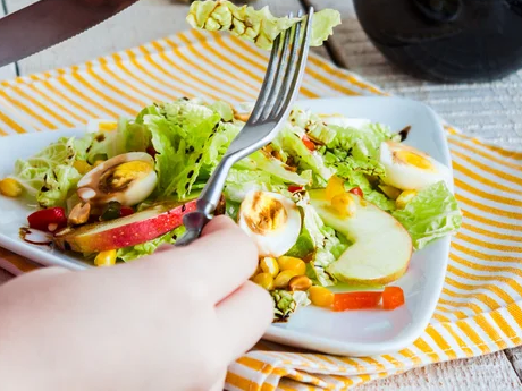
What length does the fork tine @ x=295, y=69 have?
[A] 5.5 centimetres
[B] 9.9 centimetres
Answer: A
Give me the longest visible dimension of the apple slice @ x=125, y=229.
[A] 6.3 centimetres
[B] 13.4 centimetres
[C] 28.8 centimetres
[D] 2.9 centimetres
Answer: A
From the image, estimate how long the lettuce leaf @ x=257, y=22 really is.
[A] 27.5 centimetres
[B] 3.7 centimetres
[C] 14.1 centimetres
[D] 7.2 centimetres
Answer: D
